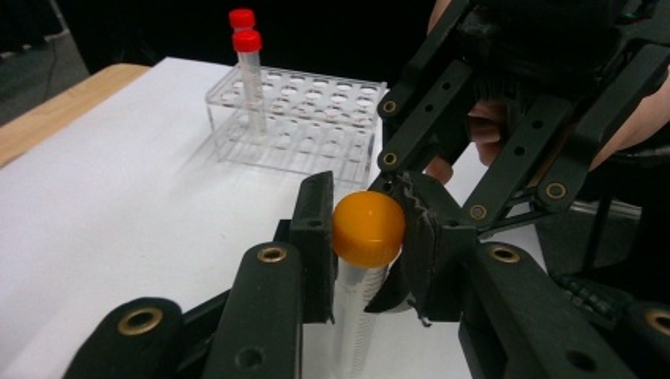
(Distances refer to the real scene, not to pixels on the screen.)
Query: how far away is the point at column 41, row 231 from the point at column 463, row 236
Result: 33.5 cm
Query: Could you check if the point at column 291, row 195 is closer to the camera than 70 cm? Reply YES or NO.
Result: YES
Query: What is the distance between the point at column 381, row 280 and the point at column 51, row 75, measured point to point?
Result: 226.2 cm
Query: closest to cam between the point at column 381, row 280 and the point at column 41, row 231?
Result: the point at column 381, row 280
